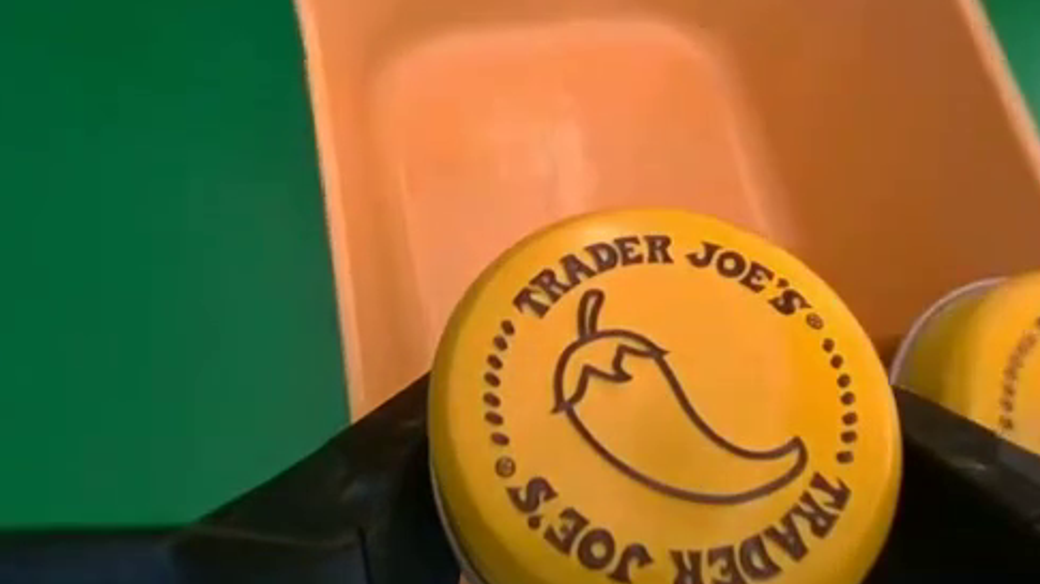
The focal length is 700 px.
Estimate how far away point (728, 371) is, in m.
0.08
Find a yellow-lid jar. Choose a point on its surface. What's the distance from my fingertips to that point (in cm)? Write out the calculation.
Where the fingertips would meet: at (626, 390), depth ≈ 10.9 cm
Yellow-lid jar: at (664, 431), depth ≈ 7.6 cm
Ahead = object depth - fingertip depth = 7.6 - 10.9 = -3.3 cm
Right of the fingertips ≈ 0.1 cm
Down from the fingertips ≈ -0.1 cm
Total distance = sqrt(ahead^2 + right^2 + down^2) = sqrt((-3.3)^2 + 0.1^2 + (-0.1)^2) = 3.3 cm
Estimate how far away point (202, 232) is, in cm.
18.9
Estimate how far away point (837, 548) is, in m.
0.07
